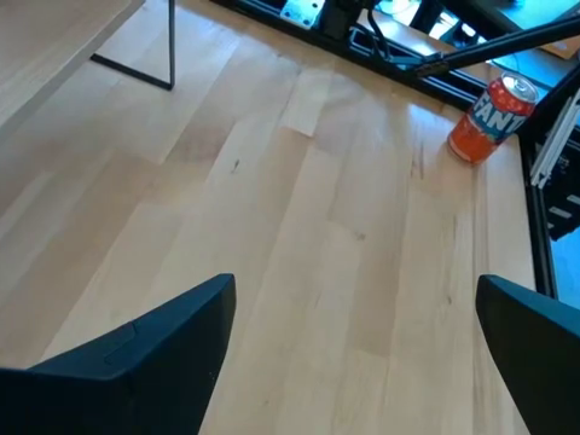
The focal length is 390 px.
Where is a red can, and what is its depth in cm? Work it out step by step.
Location: (499, 112)
Opposite edges: (476, 103), (511, 133)
Apparent span = sqrt((511 - 476)**2 + (133 - 103)**2) = 46 px
True span ~ 6.0 cm
Distance from the camera = focal length * true span / apparent span = 390 * 6.0 / 46 = 50.9 cm
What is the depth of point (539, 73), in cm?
233.8
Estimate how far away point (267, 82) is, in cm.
53.0
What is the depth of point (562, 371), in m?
0.072
